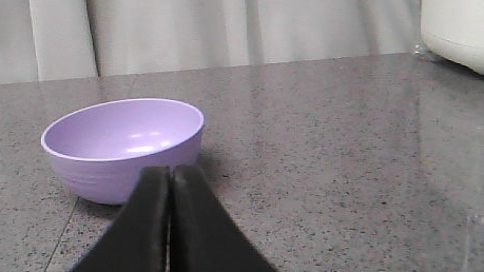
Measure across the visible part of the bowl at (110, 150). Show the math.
Real size ≈ 12.9 cm
Edges: (60, 176), (196, 108)
Apparent size = √((196 - 60)² + (176 - 108)²) = 152 px
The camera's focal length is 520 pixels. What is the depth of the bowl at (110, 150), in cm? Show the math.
Distance from the camera = focal length · real size / apparent size = 520 · 12.9 / 152 = 44.1 cm
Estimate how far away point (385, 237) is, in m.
0.348
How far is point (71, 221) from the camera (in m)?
0.404
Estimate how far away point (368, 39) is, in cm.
79.1
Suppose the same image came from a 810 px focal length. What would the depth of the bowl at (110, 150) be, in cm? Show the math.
Distance from the camera = focal length · real size / apparent size = 810 · 12.9 / 152 = 68.7 cm
